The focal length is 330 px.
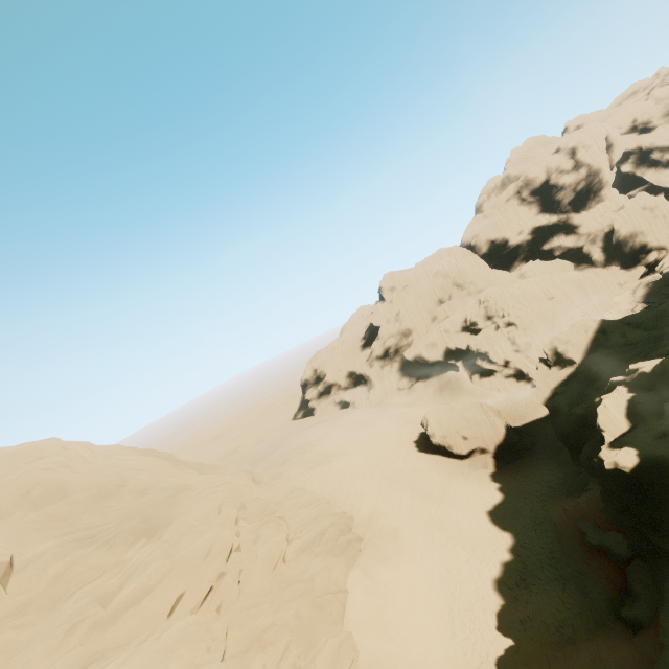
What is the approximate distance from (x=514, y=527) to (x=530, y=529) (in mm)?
1161

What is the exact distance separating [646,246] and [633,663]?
95154 millimetres

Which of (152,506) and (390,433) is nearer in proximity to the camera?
(152,506)

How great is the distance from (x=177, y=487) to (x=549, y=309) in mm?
56146

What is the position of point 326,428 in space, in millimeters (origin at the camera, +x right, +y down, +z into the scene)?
(-1507, 17987, 64312)

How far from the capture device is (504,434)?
3669 centimetres

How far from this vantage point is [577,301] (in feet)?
209

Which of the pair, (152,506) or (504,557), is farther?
(504,557)

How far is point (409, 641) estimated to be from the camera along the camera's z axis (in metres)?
19.5

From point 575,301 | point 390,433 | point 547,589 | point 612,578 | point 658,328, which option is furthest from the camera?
point 575,301

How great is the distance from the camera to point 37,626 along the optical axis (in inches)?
468

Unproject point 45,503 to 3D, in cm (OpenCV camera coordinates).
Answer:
(-1590, 929, 1841)

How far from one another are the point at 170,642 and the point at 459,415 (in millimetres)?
35222

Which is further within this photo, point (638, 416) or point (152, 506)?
point (152, 506)

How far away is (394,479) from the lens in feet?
118

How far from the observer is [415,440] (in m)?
44.6

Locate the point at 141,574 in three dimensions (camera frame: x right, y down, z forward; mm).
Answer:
(-7946, 9884, 13781)

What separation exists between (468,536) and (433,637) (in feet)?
28.4

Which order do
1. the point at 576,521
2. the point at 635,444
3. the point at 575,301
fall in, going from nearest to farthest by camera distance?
the point at 635,444
the point at 576,521
the point at 575,301

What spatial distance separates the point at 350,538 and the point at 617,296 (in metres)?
81.8

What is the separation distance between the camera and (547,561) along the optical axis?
22.7 metres

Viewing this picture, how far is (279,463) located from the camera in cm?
5206

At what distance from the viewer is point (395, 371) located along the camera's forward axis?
262 feet
